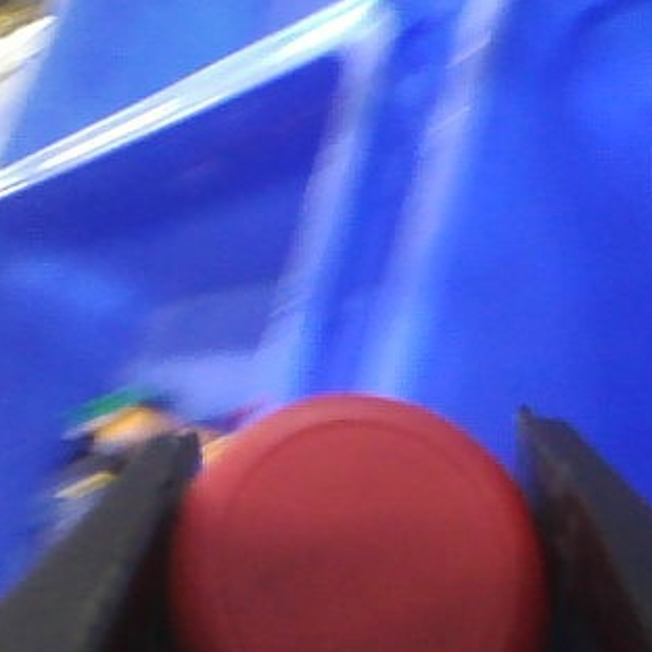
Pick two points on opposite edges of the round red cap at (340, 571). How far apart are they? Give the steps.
True span ≈ 3.5 cm
Edge pixels: (172, 571), (542, 571)
Span in pixels = 542 - 172 = 370 px
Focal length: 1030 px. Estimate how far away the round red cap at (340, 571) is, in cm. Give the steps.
Depth = focal length × true span / span in pixels = 1030 × 3.5 / 370 = 9.7 cm
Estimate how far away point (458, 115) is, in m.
0.332
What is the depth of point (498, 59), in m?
0.338
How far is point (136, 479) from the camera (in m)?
0.099
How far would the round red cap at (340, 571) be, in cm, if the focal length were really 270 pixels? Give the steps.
Depth = focal length × true span / span in pixels = 270 × 3.5 / 370 = 2.6 cm
